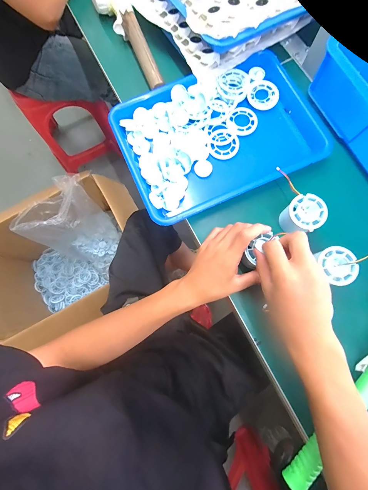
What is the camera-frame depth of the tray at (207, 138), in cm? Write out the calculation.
Edge pixels: (131, 175), (307, 99)
Real span across the line of sight ~ 34.9 cm
Span in the image = sqrt((307 - 131)**2 + (175 - 99)**2) = 192 px
Focal length ~ 230 px
Distance from the camera = focal length * real span / span in the image = 230 * 34.9 / 192 = 41.8 cm
